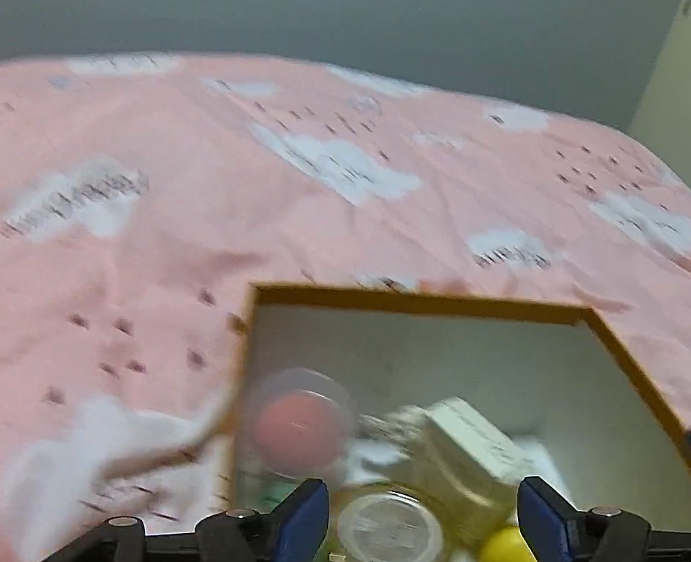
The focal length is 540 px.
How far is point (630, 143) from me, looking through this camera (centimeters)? 103.4 cm
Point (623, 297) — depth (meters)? 0.583 m
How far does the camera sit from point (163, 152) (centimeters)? 54.7 cm
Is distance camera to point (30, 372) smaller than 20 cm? No
